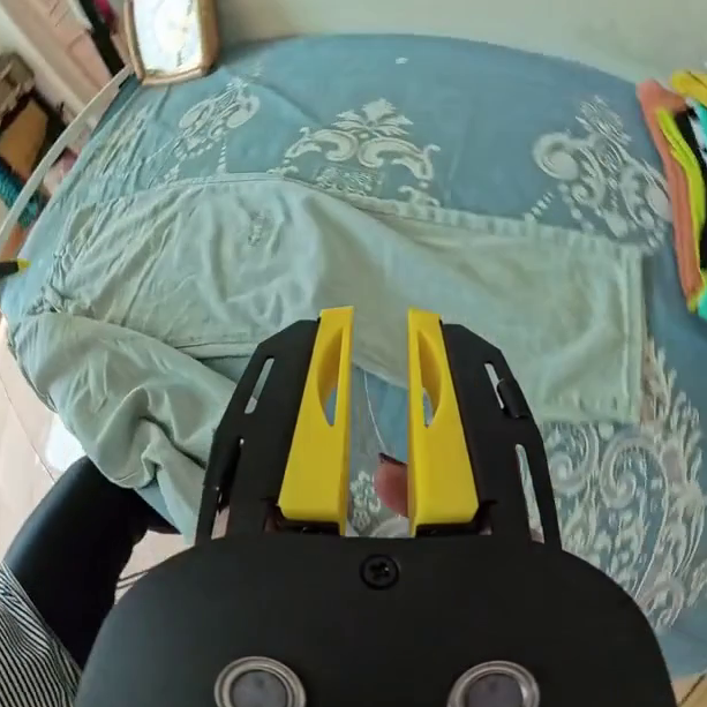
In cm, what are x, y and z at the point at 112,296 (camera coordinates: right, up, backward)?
(-37.3, 7.7, -41.5)

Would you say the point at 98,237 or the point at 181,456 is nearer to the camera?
the point at 181,456

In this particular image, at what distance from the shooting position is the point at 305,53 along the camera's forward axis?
49.0cm

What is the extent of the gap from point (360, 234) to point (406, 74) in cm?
34.5

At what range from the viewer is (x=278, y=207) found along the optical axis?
383mm

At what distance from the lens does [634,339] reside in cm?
24.6

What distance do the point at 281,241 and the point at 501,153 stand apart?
302mm

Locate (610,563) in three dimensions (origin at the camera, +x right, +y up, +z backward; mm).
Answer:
(235, -208, -206)

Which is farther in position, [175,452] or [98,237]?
[98,237]

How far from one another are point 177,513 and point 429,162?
0.488m

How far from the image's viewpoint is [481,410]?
0.256 ft

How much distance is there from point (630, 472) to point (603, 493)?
0.114ft

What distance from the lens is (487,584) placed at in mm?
44

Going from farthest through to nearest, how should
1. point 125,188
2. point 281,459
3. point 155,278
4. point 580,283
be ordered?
point 125,188 → point 155,278 → point 580,283 → point 281,459

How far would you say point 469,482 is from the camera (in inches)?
2.55

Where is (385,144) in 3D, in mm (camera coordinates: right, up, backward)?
(40, 282, -377)

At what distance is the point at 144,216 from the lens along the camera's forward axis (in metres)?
0.456

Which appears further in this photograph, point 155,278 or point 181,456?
point 155,278

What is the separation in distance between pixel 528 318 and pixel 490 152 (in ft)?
0.759

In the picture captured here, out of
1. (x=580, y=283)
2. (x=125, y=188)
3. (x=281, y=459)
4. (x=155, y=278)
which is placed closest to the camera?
(x=281, y=459)

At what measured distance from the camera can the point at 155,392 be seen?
325 mm

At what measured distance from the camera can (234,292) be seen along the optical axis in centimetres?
36.4

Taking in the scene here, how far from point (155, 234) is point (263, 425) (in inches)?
19.82
